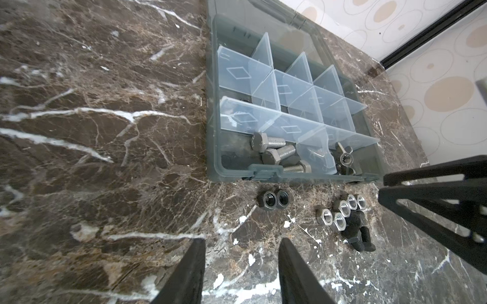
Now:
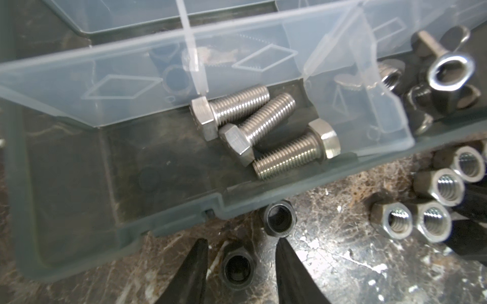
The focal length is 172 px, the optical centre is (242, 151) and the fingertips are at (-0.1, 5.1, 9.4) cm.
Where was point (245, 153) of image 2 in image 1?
[278, 162]
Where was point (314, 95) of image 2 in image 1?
[299, 152]
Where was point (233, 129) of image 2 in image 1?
[275, 150]
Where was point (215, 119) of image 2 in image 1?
[267, 144]
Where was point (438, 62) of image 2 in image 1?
[343, 154]
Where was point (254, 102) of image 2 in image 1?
[280, 144]
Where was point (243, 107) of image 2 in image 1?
[276, 144]
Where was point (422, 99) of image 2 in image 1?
[338, 168]
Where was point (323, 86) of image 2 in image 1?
[302, 149]
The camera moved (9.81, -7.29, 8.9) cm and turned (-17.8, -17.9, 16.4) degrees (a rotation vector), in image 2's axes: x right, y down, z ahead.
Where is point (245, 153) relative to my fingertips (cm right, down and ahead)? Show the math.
Same point in image 1: (278, 162)
Lens distortion: small
With the camera's turn undone = (278, 162) rotated by (17.8, 17.9, -16.4) degrees = (336, 84)
Shift in x = 336 - 245 = 91 px
Pixels from centre = 336 - 242 = 94 px
Depth = (focal length · move right - pixels from centre · move ahead) / shift = (172 · 9.81 - 94 · 8.9) / 91 = (1687.32 - 836.6) / 91 = 850.72 / 91 = 9.3 cm
Right of the camera = (x - centre x) · depth / focal length = (245 - 242) · 9.3 / 172 = 0.2 cm
Down from the camera = (y - centre y) · depth / focal length = (153 - 151) · 9.3 / 172 = 0.1 cm
Offset = (right, down, depth) - fingertips = (0.2, 0.1, 9.3) - (-0.1, 5.1, 9.4) = (0.3, -5.0, -0.1) cm
Between the fingers? no
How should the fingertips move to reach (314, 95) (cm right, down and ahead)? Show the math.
Same point in image 1: (299, 152)
Lens distortion: small
With the camera's turn undone = (299, 152) rotated by (17.8, 17.9, -16.4) degrees = (363, 62)
Shift in x = 363 - 314 = 49 px
Pixels from centre = 363 - 242 = 121 px
Depth = (focal length · move right - pixels from centre · move ahead) / shift = (172 · 9.81 - 121 · 8.9) / 49 = (1687.32 - 1076.9) / 49 = 610.42 / 49 = 12.5 cm
Right of the camera ≈ 5.2 cm
Down from the camera ≈ -3.7 cm
Offset = (right, down, depth) - fingertips = (5.2, -3.7, 12.5) - (-0.1, 5.1, 9.4) = (5.3, -8.8, 3.1) cm
Between the fingers? no
